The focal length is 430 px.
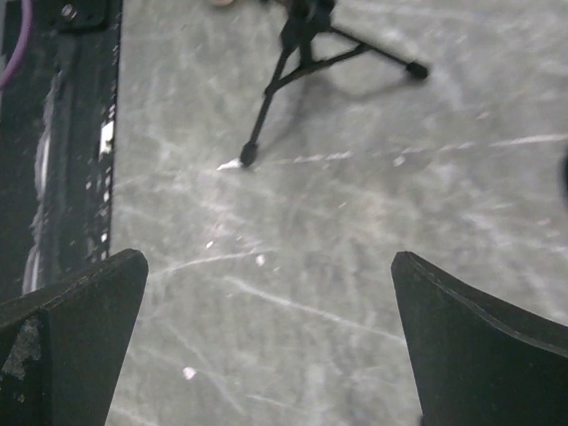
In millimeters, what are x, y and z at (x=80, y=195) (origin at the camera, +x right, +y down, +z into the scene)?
(-186, -16, 393)

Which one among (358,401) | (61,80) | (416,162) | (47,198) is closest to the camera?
(358,401)

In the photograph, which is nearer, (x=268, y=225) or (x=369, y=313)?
(x=369, y=313)

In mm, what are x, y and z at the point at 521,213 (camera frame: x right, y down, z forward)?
(189, 0, 343)

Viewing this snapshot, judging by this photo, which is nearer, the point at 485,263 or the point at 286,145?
the point at 485,263

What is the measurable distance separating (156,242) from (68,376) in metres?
0.284

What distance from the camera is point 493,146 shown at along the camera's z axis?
358 mm

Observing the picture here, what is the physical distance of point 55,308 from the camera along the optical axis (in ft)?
0.306

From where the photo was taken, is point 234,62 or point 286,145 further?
point 234,62

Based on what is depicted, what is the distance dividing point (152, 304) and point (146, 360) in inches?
1.77

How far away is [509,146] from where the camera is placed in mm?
356

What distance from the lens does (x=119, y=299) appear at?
0.127 metres

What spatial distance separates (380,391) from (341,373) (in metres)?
0.031

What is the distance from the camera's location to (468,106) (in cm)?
36.8

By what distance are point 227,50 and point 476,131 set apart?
0.778 ft

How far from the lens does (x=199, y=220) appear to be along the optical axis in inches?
14.78

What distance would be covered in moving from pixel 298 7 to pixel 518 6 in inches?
8.59

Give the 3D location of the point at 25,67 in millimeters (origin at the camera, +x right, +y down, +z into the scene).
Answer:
(-260, -146, 428)

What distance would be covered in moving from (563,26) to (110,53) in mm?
419

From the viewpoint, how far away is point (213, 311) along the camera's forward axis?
1.169ft

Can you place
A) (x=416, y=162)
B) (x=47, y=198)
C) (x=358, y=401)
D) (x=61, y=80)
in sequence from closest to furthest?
(x=358, y=401), (x=416, y=162), (x=47, y=198), (x=61, y=80)

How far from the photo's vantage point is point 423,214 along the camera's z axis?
1.155 feet

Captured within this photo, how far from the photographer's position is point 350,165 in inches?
14.53
